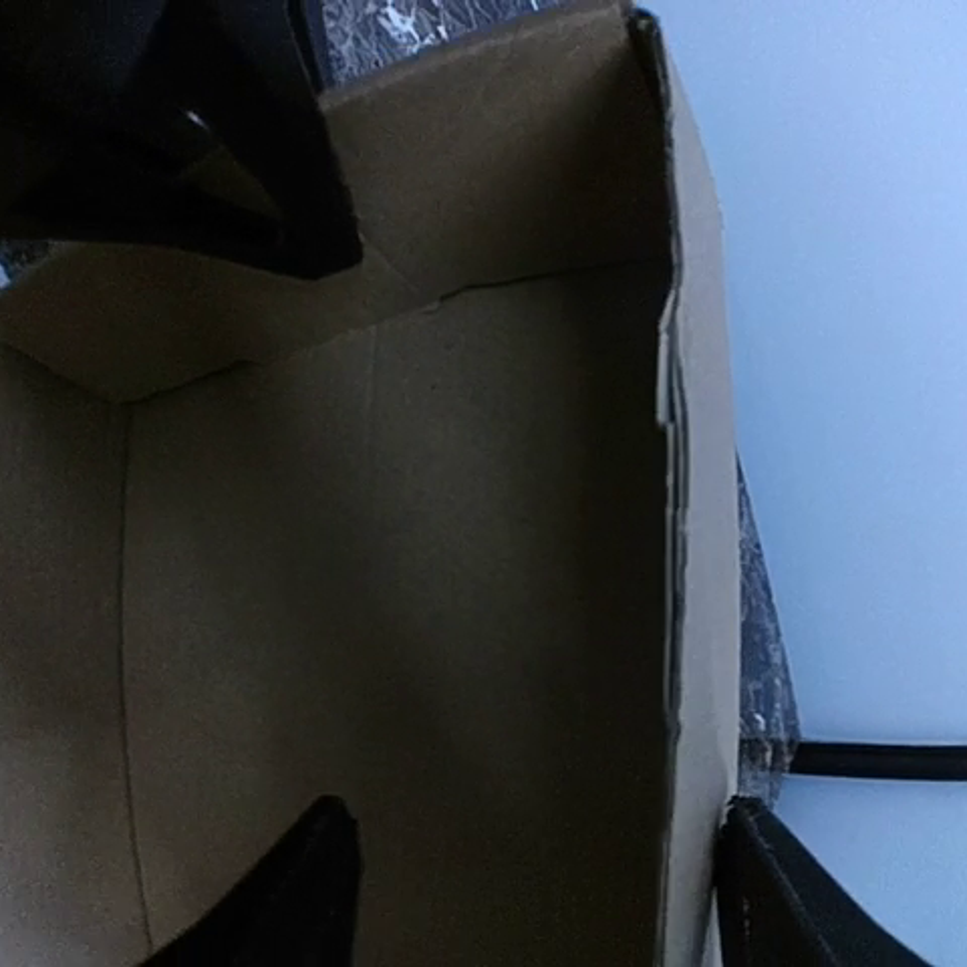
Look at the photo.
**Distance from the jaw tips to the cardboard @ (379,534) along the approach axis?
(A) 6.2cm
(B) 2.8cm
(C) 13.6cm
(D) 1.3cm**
(A) 6.2cm

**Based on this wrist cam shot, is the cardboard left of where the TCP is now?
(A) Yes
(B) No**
(A) Yes

